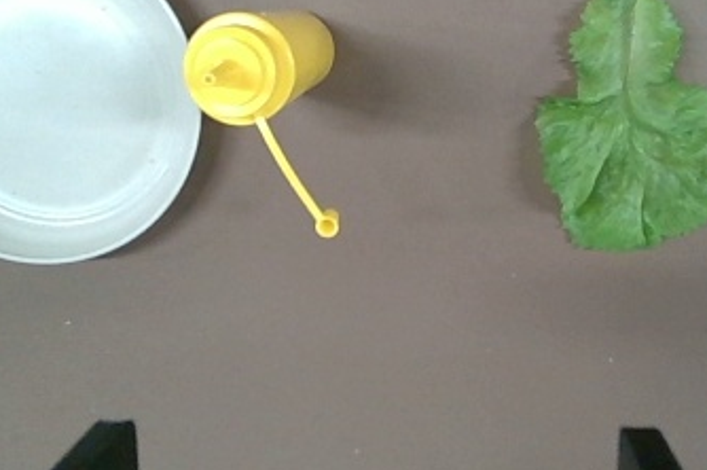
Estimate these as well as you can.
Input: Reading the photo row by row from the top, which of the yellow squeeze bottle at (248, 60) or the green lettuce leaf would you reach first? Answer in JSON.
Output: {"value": "the yellow squeeze bottle"}
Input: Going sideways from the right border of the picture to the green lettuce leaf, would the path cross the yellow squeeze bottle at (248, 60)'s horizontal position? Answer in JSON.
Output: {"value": "no"}
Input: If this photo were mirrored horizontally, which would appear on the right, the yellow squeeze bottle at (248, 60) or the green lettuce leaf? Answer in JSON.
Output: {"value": "the yellow squeeze bottle"}
